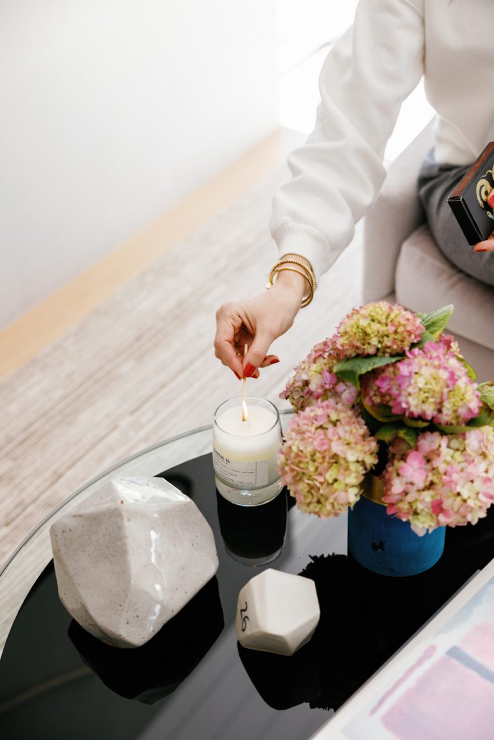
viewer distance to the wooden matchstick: 120.0 centimeters
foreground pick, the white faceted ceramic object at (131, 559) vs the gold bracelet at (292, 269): the white faceted ceramic object
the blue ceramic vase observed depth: 114.7 centimeters
